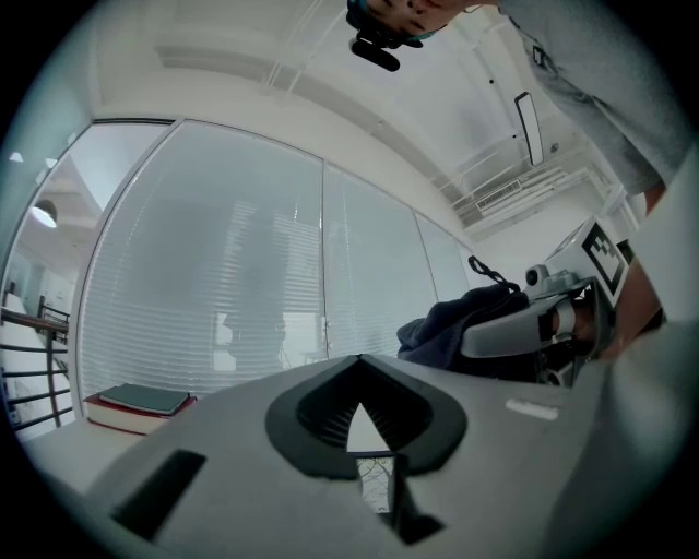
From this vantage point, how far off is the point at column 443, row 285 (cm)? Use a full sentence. The camera is separated from the point at column 443, row 285 by 153.2 centimeters.
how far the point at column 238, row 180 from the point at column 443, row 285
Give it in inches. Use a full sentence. Measured point to point, the point at column 238, row 180 and the point at column 443, row 285 are 72.1 inches apart.
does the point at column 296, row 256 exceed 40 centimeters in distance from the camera Yes
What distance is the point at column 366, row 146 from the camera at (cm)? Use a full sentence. Measured from the camera, the point at column 366, row 146 is 156.2 centimeters away.
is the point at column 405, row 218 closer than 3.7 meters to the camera Yes
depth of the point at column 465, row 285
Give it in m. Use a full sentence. The point at column 465, row 285 appears at a camera distance of 1.935 meters.
